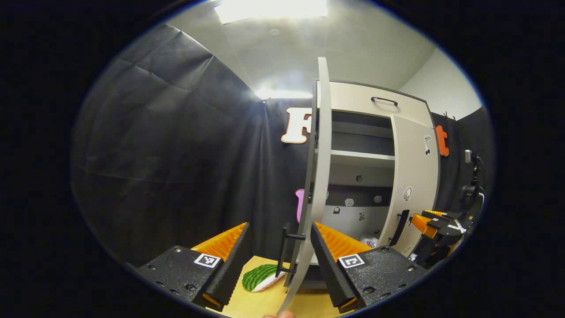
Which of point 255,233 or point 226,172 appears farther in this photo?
point 255,233

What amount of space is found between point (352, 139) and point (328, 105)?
0.618m

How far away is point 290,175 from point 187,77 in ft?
2.672

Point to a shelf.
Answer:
(362, 154)

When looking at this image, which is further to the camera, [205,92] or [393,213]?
[205,92]

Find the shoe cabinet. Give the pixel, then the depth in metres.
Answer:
[366,99], 0.391 metres

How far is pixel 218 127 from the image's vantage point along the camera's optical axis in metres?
0.588

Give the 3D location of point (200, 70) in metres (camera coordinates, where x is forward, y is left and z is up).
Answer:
(0.414, 0.353, 0.444)

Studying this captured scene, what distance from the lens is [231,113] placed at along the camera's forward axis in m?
0.665

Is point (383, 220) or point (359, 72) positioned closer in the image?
point (383, 220)

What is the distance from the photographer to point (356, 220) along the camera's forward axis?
25.19 inches

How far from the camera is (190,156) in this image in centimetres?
44.8

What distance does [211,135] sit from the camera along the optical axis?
54.9 cm

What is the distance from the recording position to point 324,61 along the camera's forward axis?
190 millimetres

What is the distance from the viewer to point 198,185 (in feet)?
1.601

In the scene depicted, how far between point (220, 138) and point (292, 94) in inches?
27.23

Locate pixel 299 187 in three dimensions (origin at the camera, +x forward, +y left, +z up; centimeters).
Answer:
(84.4, -10.4, -18.4)

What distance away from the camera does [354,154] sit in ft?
1.163

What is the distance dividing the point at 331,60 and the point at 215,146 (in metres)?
1.882
